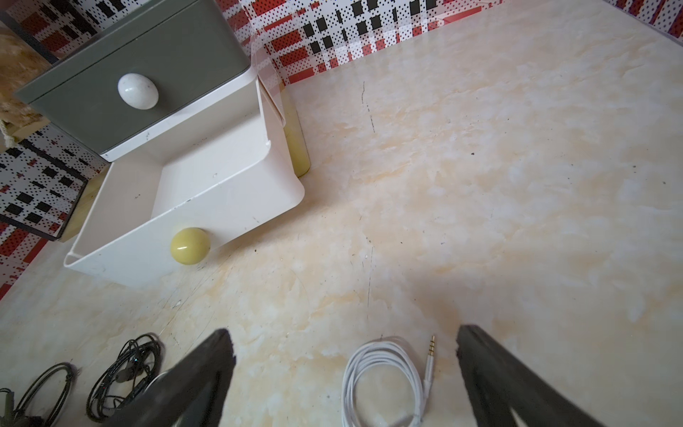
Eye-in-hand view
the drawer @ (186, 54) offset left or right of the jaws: left 0.153 meters
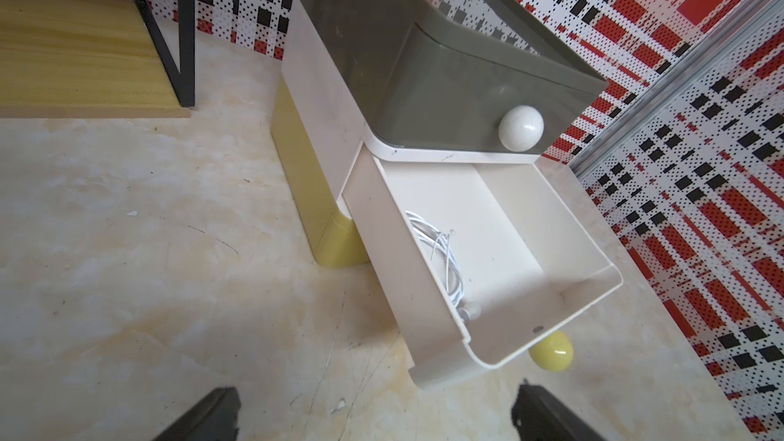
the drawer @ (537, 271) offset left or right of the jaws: right 0.163 meters
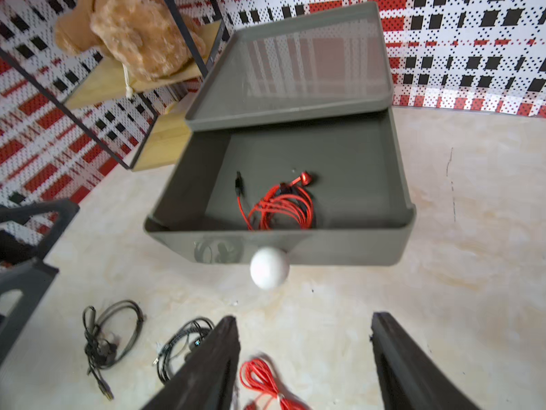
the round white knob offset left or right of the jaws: left 0.024 meters
